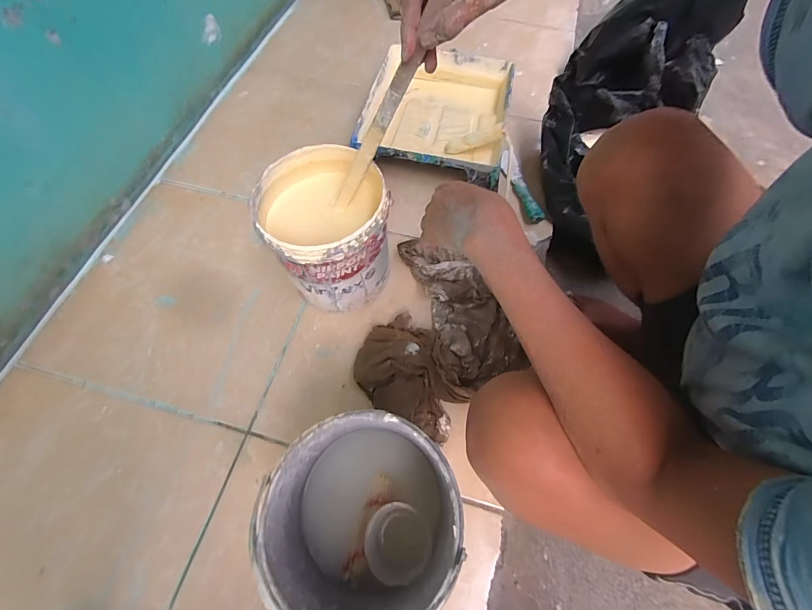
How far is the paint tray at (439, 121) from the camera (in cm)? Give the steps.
Edges: (355, 125), (507, 165)
Actual size ~ 34.1 cm
Apparent size = sqrt((507 - 355)**2 + (165 - 125)**2) = 157 px
Focal length ~ 340 px
Depth = focal length * actual size / apparent size = 340 * 34.1 / 157 = 73.8 cm
